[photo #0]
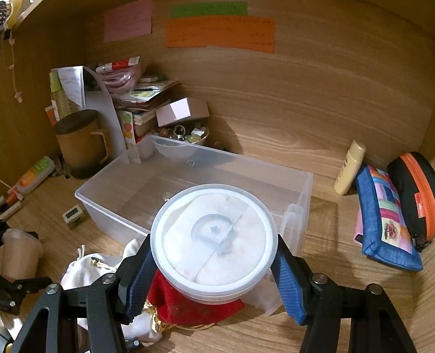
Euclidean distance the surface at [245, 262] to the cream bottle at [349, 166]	29.7 cm.
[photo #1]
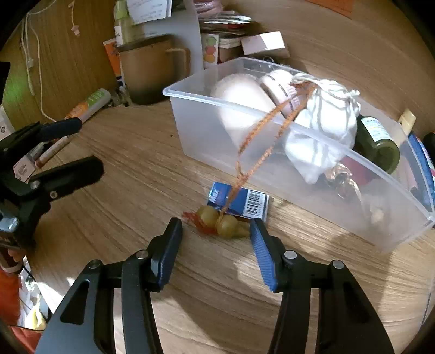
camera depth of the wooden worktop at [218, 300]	9.3 cm.
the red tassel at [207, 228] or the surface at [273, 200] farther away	The surface at [273, 200].
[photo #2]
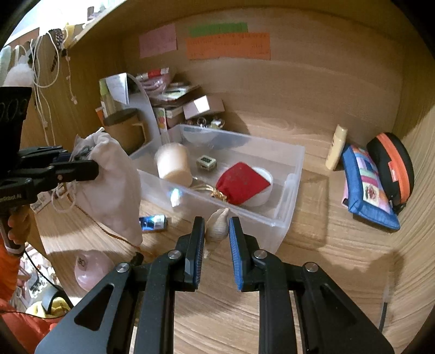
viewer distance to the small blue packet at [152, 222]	23.3 cm.
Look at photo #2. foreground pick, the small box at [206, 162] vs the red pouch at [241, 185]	The red pouch.
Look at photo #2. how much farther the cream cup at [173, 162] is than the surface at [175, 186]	6.5 cm.
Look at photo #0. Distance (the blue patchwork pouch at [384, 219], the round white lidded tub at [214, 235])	24.6 cm.
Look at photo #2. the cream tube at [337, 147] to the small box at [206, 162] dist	27.3 cm.
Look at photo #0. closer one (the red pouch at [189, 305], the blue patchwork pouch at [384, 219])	The red pouch.
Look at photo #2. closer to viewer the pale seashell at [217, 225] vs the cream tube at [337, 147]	The pale seashell.
